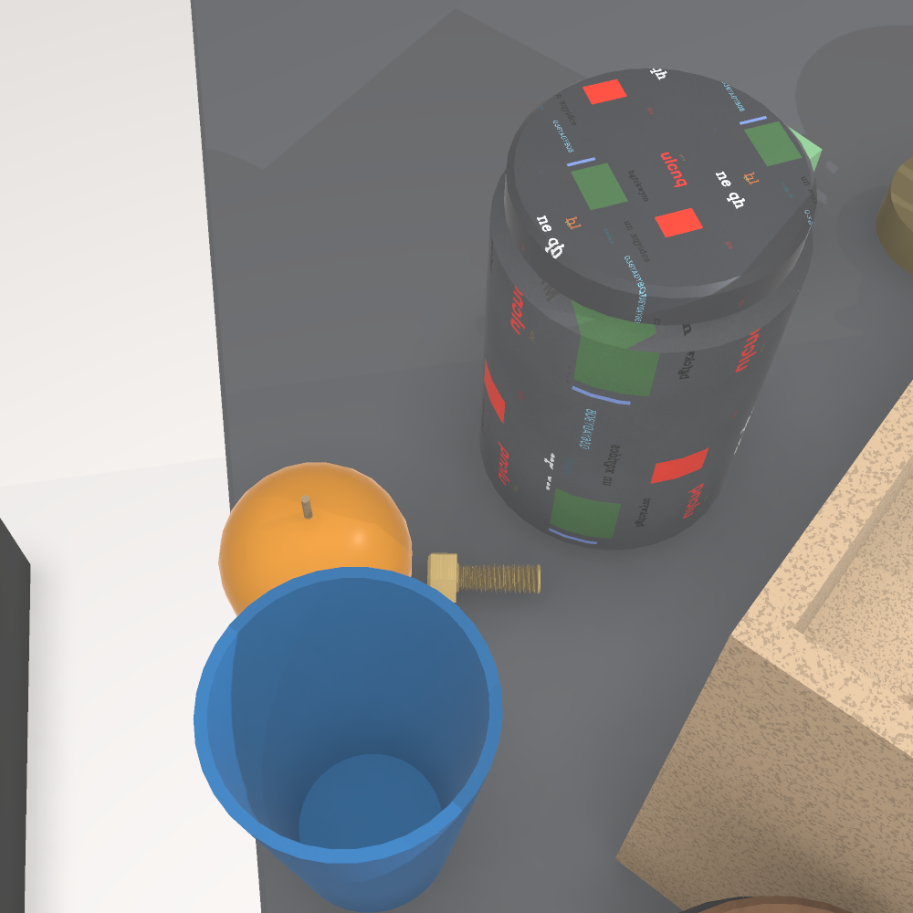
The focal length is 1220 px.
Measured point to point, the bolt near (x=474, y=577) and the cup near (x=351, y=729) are 7 centimetres apart.
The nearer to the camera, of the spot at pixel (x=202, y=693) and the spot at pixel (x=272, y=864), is the spot at pixel (x=202, y=693).
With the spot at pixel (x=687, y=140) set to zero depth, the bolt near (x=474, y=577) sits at 7 centimetres.
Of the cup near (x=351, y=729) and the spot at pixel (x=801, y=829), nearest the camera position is the spot at pixel (x=801, y=829).
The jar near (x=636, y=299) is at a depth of 31 centimetres.
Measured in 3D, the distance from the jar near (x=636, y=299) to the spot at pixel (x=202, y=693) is 14 centimetres.
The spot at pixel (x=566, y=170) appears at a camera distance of 32 centimetres.
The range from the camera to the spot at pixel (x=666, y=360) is 32 centimetres.
